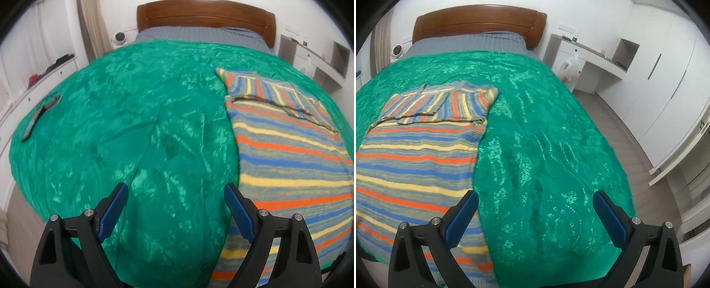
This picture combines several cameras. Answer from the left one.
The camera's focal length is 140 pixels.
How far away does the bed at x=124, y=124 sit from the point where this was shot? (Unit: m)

About 0.205 metres from the camera.

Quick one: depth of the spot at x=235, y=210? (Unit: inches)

Roughly 3.4 inches.

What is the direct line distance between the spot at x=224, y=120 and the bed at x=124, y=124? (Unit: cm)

The distance is about 15.6 centimetres.

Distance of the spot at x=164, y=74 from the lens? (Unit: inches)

Its depth is about 12.8 inches.

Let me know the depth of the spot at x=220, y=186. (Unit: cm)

That's 13.8 centimetres.

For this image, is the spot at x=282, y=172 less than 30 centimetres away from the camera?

Yep

